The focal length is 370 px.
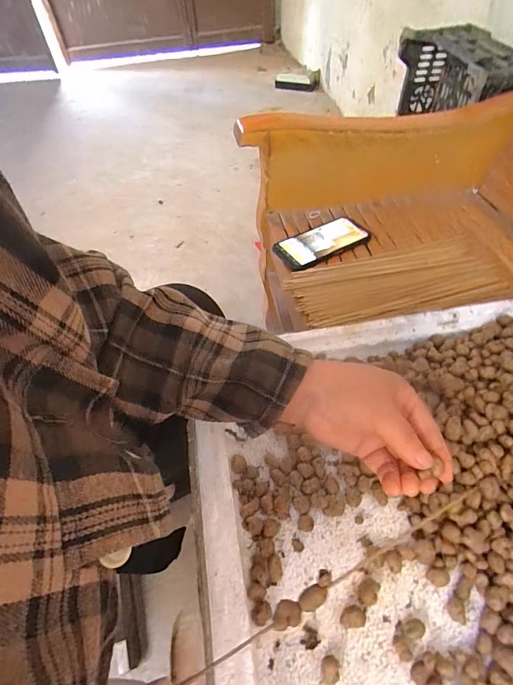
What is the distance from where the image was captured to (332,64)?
2.11 metres

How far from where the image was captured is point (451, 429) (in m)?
0.35

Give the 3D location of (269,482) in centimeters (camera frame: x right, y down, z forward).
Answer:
(1.3, 14.0, 36.7)

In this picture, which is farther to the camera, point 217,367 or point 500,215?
point 500,215

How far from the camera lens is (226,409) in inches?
11.56

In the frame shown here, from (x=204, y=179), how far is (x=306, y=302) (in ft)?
4.14

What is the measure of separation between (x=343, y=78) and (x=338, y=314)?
190.5 centimetres

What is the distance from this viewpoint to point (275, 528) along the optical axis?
33.6 cm

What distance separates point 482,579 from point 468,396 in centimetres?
15.8

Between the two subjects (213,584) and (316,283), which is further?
(316,283)

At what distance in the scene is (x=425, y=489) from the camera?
0.27 m

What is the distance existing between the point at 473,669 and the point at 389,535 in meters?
0.10

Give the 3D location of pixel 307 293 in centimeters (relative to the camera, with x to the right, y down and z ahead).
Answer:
(8.0, -7.6, 57.6)

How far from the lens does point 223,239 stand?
4.111 ft

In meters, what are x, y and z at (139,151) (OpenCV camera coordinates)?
(-0.572, -0.936, 1.805)

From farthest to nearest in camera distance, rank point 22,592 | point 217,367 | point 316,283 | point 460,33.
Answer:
point 460,33, point 316,283, point 217,367, point 22,592

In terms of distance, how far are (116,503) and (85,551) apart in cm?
2.1

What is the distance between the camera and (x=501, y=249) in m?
0.63

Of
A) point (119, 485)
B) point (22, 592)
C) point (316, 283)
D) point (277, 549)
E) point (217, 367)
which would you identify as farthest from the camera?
point (316, 283)

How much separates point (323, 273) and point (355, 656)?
18.82 inches

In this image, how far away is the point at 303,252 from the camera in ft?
2.08

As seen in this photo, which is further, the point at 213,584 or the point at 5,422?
the point at 213,584

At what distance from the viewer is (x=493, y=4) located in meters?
0.88
